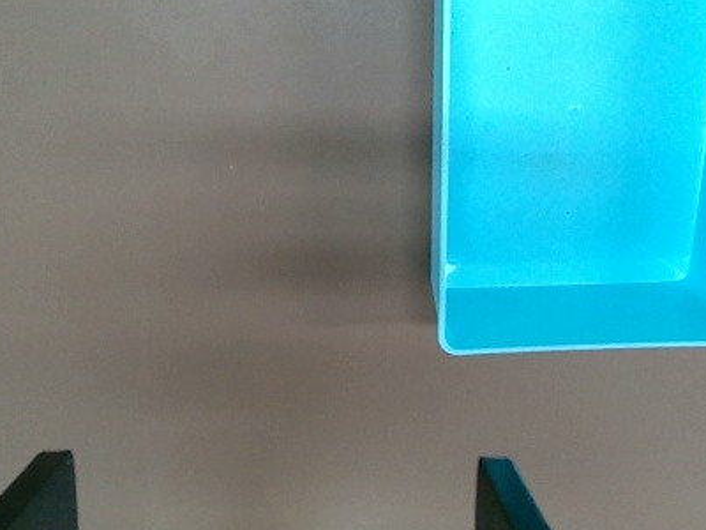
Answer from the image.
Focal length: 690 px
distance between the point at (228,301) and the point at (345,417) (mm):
152
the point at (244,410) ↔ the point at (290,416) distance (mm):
42
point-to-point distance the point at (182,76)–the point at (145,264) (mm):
160
